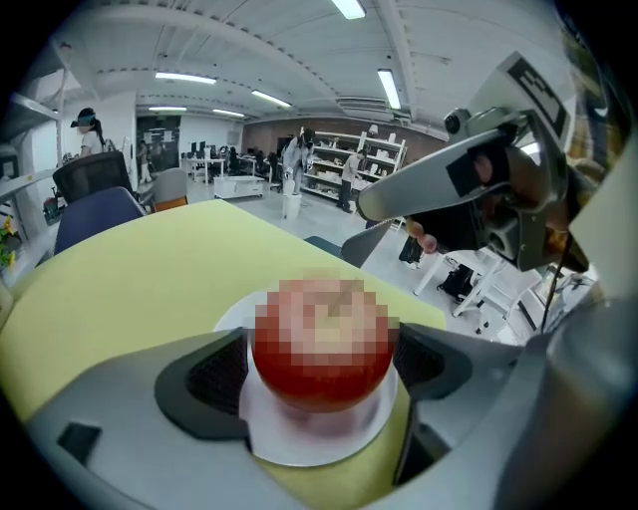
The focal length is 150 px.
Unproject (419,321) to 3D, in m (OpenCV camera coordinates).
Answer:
(0.129, 0.088, 0.170)

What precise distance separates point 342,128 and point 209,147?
3.81 m

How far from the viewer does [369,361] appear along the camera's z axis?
0.248 ft

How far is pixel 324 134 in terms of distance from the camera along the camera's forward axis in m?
3.67

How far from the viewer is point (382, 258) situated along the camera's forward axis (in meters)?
2.12

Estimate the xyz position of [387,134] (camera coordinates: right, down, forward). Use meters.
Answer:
(1.753, -3.230, 3.232)

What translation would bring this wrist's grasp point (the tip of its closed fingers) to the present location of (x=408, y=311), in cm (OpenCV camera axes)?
(11.0, 2.4, 7.4)

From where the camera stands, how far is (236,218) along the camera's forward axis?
31.3cm

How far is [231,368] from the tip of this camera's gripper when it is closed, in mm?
78

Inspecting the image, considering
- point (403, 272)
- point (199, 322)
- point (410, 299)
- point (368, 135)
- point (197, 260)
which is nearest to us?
point (199, 322)

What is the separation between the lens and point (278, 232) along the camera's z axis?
297mm

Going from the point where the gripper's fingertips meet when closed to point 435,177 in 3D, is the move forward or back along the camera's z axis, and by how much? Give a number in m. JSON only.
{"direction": "back", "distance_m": 0.041}

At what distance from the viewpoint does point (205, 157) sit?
3.16 m

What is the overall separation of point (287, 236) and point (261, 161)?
5765 millimetres

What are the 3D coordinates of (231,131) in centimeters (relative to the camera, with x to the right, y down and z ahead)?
(-376.5, -516.8, 471.6)

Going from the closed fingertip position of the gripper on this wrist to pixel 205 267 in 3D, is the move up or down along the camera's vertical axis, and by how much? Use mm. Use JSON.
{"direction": "up", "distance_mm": 37}

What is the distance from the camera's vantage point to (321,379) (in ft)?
0.24

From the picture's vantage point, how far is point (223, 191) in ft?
8.29

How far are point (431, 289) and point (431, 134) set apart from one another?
375.3 cm

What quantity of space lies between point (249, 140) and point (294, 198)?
5.42 meters

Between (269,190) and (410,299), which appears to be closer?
(410,299)

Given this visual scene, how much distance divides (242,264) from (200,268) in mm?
57

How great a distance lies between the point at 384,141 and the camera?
9.822 feet

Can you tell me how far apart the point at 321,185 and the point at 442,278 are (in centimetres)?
398.4

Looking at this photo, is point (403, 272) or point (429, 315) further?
point (403, 272)

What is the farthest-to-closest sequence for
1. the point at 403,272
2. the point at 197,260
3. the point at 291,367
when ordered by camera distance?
the point at 403,272
the point at 197,260
the point at 291,367

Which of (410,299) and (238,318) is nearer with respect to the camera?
(238,318)
